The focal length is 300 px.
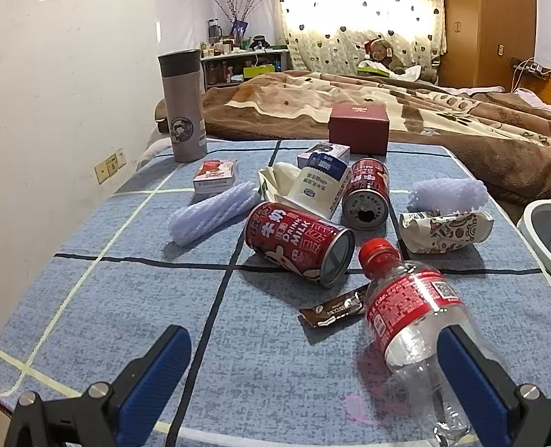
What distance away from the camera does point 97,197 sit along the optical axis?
124.9 centimetres

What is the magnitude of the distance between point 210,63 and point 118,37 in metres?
1.18

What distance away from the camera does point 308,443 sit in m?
0.13

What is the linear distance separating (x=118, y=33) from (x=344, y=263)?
66.93 inches

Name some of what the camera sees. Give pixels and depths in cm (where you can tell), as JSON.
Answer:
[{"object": "clear bottle", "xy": [414, 320]}, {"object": "milk carton", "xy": [317, 190], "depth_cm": 25.8}, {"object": "table", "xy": [124, 296], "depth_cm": 24.4}, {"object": "crumpled paper cup", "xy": [445, 231], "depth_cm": 23.8}, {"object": "small brown packet", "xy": [332, 308], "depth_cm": 21.0}]

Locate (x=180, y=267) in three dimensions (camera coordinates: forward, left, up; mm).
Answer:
(274, 92, -41)

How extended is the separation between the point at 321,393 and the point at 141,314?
15.7 cm

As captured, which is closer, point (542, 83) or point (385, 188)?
point (385, 188)

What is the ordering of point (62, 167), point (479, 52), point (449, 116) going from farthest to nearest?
1. point (479, 52)
2. point (62, 167)
3. point (449, 116)

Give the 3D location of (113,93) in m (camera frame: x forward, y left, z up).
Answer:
(1.279, 0.863, 0.682)

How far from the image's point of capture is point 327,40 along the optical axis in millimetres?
2326

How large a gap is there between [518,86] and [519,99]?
373 mm

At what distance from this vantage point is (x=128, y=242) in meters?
0.32

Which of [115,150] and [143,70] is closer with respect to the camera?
[115,150]

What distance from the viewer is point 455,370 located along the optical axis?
79 millimetres

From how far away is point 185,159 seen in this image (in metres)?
0.51

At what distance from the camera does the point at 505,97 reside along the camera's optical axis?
1.35 metres

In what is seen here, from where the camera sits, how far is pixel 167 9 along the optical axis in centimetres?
157.3
